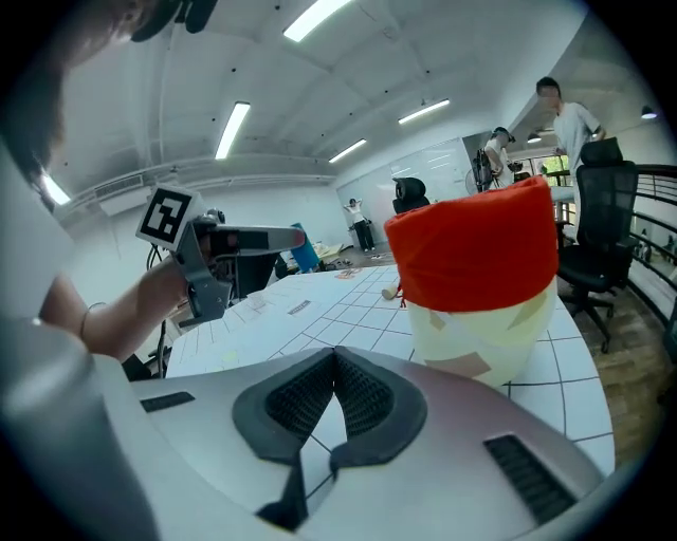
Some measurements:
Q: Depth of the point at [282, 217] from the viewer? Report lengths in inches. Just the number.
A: 163.6
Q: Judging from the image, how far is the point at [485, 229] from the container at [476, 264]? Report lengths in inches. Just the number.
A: 1.0
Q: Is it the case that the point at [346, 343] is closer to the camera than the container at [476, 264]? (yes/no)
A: No
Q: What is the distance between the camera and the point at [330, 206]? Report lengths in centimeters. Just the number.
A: 544.4
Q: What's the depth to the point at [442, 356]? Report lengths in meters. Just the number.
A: 0.136
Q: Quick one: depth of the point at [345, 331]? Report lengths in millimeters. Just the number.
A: 322
